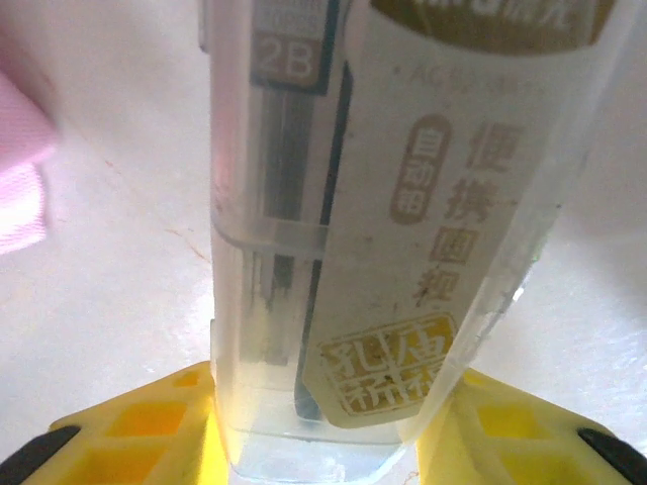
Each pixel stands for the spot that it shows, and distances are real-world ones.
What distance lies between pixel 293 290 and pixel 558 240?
0.237ft

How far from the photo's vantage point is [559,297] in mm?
104

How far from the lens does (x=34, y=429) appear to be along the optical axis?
0.19 meters

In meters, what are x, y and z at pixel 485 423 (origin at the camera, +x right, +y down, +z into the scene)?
(0.029, 0.032, 0.069)

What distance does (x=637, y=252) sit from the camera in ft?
0.31

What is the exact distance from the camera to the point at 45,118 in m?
0.10

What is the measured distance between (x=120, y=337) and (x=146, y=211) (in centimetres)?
5.9

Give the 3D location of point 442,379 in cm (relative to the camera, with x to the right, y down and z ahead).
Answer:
(2.1, 2.4, 6.9)

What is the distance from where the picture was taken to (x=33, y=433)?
7.72 inches

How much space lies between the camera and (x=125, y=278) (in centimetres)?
12.9

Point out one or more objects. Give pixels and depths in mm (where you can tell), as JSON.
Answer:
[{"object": "clear plastic stationery case", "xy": [344, 202]}, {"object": "bag", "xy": [20, 172], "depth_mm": 113}]

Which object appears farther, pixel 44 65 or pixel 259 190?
pixel 44 65

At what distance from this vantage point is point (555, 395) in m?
0.12

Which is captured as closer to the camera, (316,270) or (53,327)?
(316,270)

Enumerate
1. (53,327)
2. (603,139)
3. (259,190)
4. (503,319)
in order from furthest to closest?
1. (53,327)
2. (503,319)
3. (603,139)
4. (259,190)

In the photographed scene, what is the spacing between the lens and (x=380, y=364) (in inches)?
2.57

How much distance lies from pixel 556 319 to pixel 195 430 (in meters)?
0.10

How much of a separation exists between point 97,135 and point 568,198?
118mm
